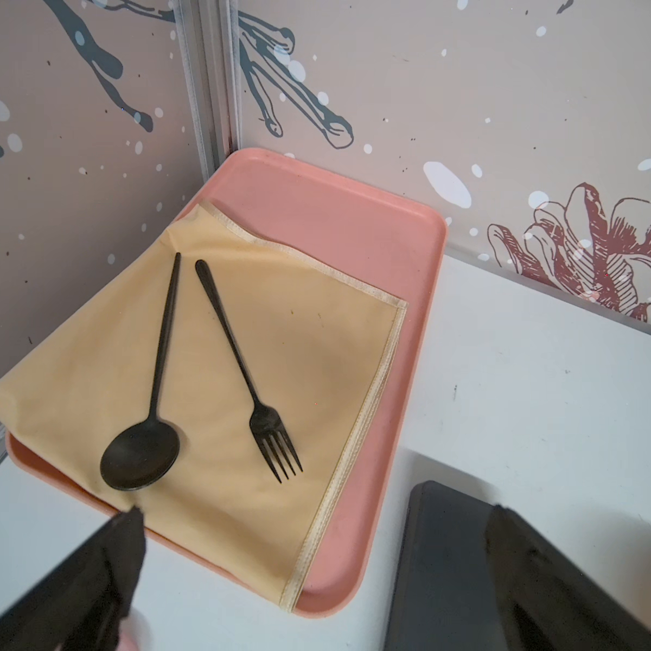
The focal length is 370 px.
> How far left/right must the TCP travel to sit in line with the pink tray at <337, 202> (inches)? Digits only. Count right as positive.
+1.0
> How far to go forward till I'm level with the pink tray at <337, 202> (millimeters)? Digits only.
378
